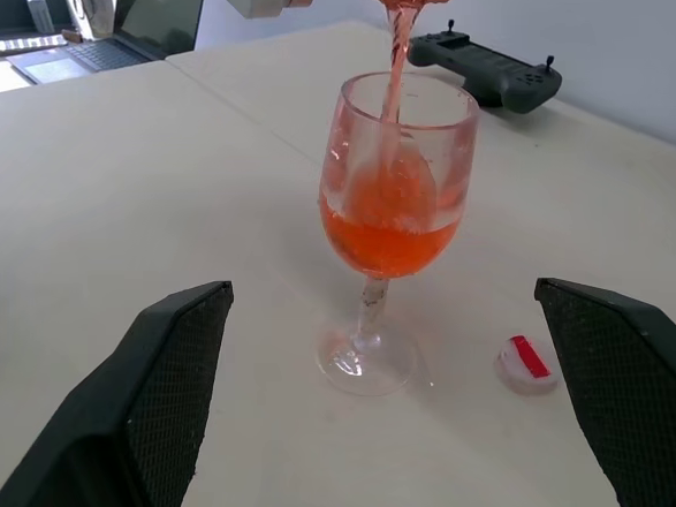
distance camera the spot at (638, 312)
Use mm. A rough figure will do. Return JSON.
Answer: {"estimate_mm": 75}
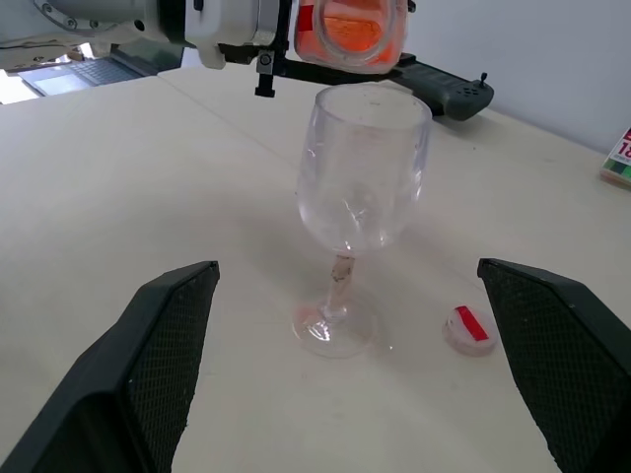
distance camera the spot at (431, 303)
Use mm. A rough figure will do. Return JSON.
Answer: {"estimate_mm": 318}
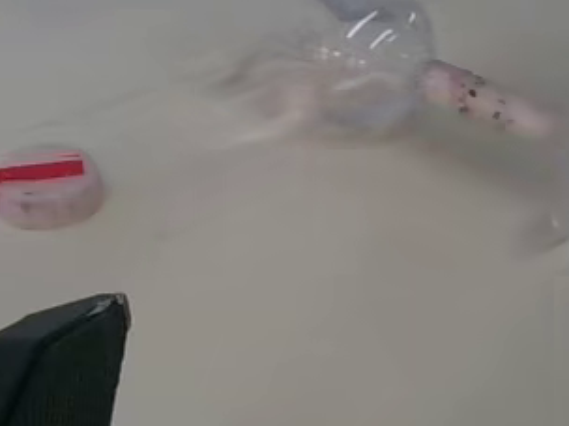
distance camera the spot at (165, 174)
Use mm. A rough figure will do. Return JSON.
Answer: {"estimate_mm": 294}
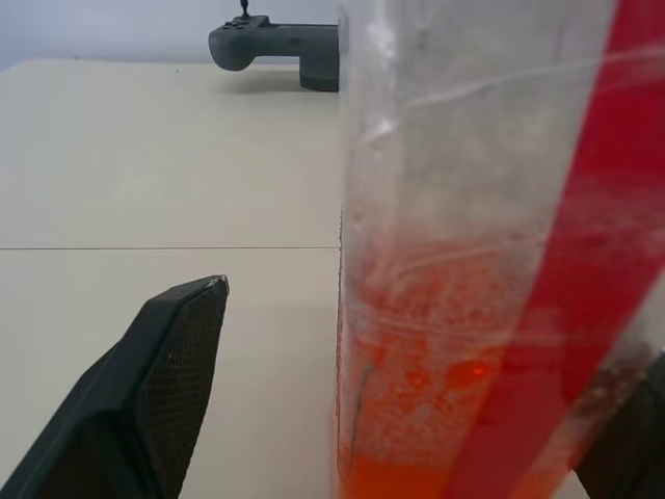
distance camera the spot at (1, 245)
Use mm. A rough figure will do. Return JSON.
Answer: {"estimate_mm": 205}
